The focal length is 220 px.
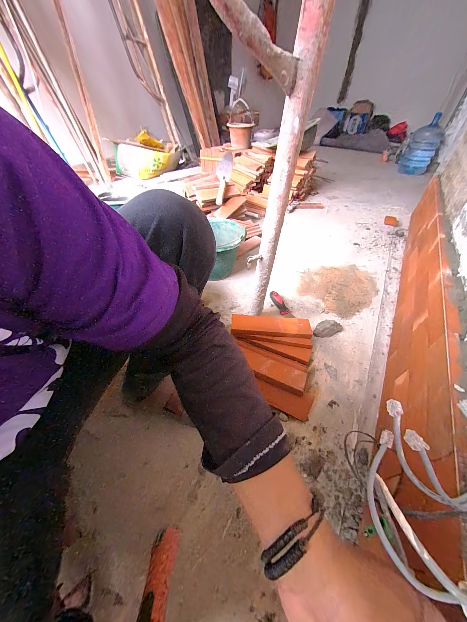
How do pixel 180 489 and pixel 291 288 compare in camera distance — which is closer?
pixel 180 489

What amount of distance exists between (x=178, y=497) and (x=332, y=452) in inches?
12.51

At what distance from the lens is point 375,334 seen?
690mm

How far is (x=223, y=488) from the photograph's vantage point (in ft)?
1.355

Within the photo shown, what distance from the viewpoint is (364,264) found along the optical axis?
0.975m

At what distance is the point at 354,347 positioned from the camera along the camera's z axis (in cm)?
64.8

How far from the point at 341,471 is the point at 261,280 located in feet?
1.506

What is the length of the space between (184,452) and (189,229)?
44.9 centimetres

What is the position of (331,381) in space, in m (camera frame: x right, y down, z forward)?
(0.259, 0.186, 0.570)

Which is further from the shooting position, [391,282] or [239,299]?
[391,282]

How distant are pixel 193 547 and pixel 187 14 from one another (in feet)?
8.874

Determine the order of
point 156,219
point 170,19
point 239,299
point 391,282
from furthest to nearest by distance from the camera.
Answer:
point 170,19
point 391,282
point 239,299
point 156,219

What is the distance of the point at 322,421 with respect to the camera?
0.499m

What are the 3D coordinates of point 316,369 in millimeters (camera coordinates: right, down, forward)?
(229, 161, 595)

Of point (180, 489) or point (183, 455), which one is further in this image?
point (183, 455)

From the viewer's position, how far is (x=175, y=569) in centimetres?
34.0

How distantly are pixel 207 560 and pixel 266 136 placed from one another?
2.984 m

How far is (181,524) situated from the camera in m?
0.374

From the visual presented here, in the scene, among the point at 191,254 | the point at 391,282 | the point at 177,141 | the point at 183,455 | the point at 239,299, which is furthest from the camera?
the point at 177,141

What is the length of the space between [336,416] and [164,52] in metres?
2.634

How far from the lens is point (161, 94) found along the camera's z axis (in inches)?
72.12

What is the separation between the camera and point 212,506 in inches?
15.44

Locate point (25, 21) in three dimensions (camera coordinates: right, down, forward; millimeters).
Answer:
(-1110, -1547, 1148)
